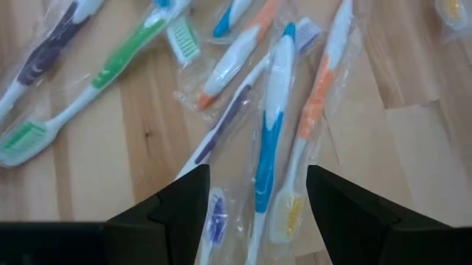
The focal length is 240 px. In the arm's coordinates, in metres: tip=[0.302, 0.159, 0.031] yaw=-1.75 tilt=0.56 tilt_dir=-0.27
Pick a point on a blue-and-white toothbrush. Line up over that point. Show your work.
Blue-and-white toothbrush: at (269, 132)
Where the gripper would land: (249, 176)
Offset right in the image ~ 0.011 m
Offset up in the image ~ 0.025 m
Image right, in the arm's axes = (cos(yaw), sin(yaw)) = (cos(-1.75), sin(-1.75)) = (-0.178, -0.984)
Image up, in the arm's axes = (-sin(yaw), cos(yaw)) = (0.984, -0.178)
Move = offset right * image right + offset up * image up = 0.011 * (-0.178, -0.984) + 0.025 * (0.984, -0.178) = (0.023, -0.015) m
Goal = tip + move = (0.302, 0.159) + (0.023, -0.015) = (0.325, 0.144) m
Length of the move = sqrt(0.023**2 + (-0.015)**2) = 0.027 m
Lined up to begin with (within 0.02 m)? 0.027 >= 0.02, so no
